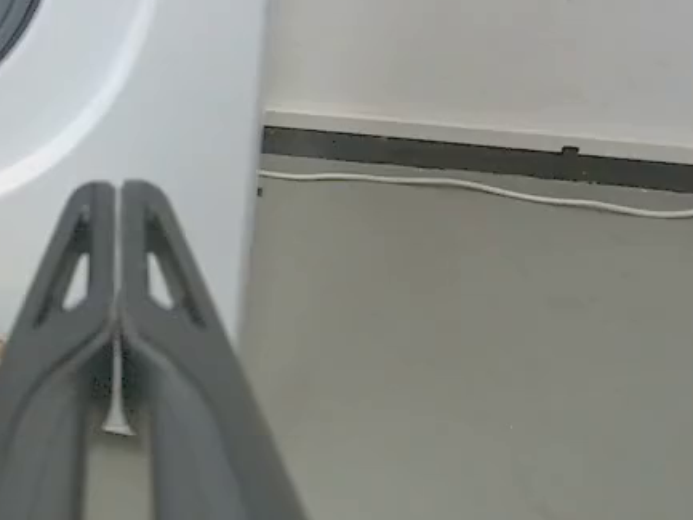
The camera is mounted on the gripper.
which farther the spot at (434, 503) vs the spot at (351, 85)	The spot at (351, 85)
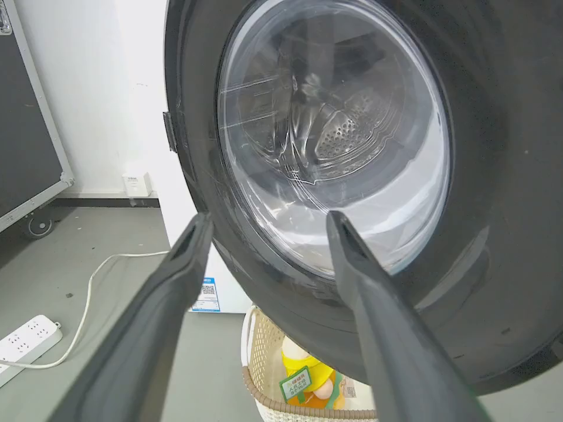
which farther the spot at (224, 288) vs the spot at (129, 197)	The spot at (129, 197)
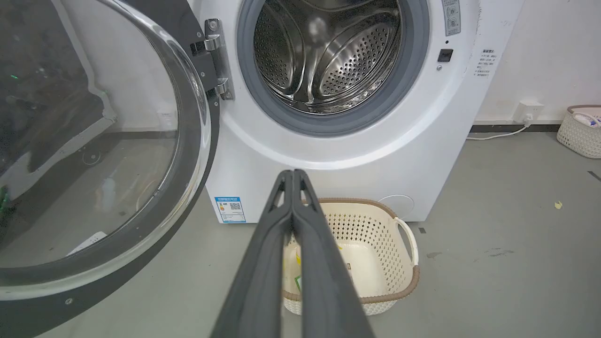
which farther the spot at (495, 226) vs the spot at (364, 168)	The spot at (495, 226)
